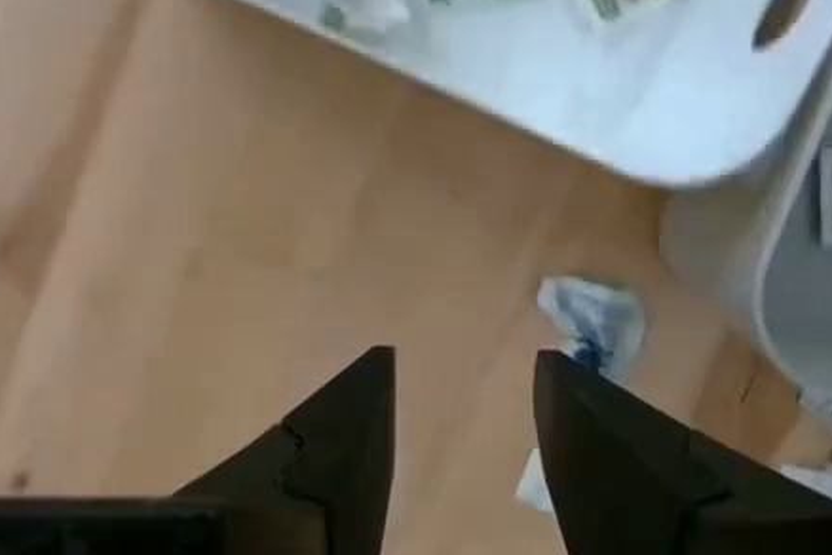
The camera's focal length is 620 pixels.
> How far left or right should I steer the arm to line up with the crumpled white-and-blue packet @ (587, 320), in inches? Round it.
Right by 2 inches
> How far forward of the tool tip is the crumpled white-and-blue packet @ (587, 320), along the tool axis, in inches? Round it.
~4 inches
